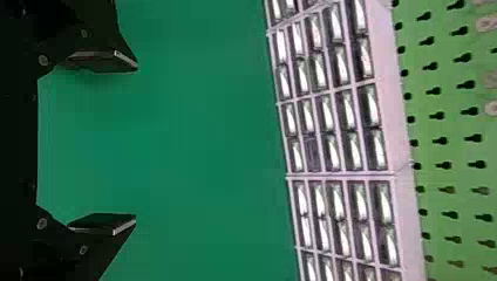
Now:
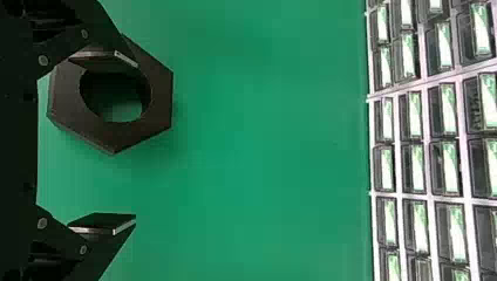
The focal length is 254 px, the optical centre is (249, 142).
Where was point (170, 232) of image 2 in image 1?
[129, 138]
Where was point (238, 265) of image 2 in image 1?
[186, 159]
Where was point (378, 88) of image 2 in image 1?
[273, 23]
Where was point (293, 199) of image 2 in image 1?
[220, 110]
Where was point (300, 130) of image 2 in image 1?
[218, 58]
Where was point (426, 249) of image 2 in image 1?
[313, 130]
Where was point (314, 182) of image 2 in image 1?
[234, 97]
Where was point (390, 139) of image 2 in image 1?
[285, 60]
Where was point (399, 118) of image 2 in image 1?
[288, 44]
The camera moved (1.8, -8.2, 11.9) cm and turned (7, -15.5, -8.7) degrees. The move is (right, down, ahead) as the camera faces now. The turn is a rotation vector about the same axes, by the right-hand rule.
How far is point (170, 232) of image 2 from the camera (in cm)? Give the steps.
Match in image 1: (129, 138)
Lens distortion: small
With the camera's turn undone = (129, 138) rotated by (-7, 15.5, 8.7) degrees = (204, 157)
Disparity in y = 157 − 232 = -75 px
Pixels from centre = 157 − 142 = 15 px
Depth = (focal length × move down − pixels from centre × move ahead) / disparity = (254 × (-8.2) − 15 × 11.9) / (-75) = (-2082.8 − 178.5) / (-75) = -2261.3 / (-75) = 30.2 cm
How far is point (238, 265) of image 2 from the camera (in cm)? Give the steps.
Match in image 1: (186, 159)
Lens distortion: small
With the camera's turn undone = (186, 159) rotated by (-7, 15.5, 8.7) degrees = (251, 185)
Disparity in y = 185 − 265 = -80 px
Pixels from centre = 185 − 142 = 43 px
Depth = (focal length × move down − pixels from centre × move ahead) / disparity = (254 × (-8.2) − 43 × 11.9) / (-80) = (-2082.8 − 511.7) / (-80) = -2594.5 / (-80) = 32.4 cm
